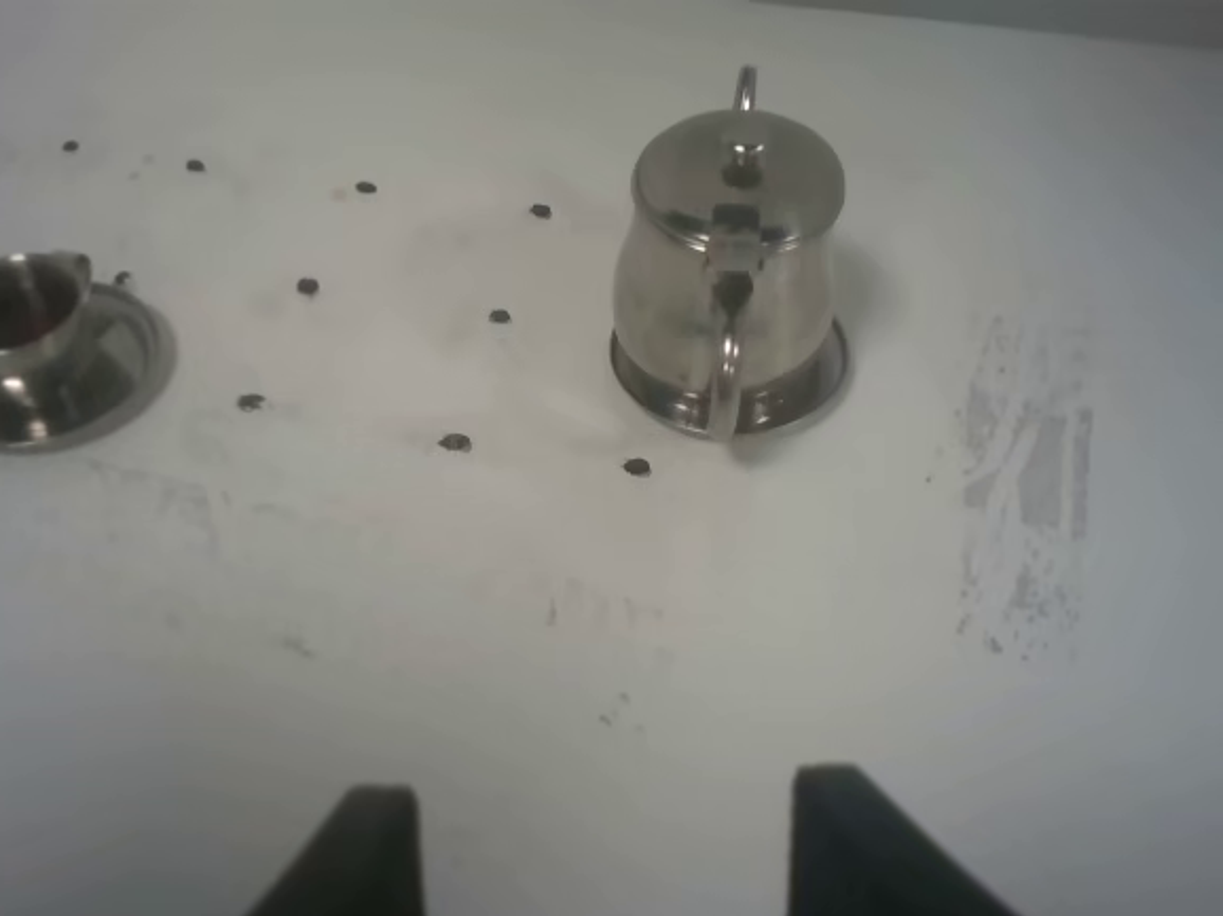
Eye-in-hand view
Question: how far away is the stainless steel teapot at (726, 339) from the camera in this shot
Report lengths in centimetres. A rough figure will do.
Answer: 45 centimetres

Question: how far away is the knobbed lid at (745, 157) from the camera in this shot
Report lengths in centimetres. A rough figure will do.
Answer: 44 centimetres

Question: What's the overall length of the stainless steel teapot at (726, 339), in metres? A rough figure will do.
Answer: 0.12 metres

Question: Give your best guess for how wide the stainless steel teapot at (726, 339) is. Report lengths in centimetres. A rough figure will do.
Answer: 7 centimetres

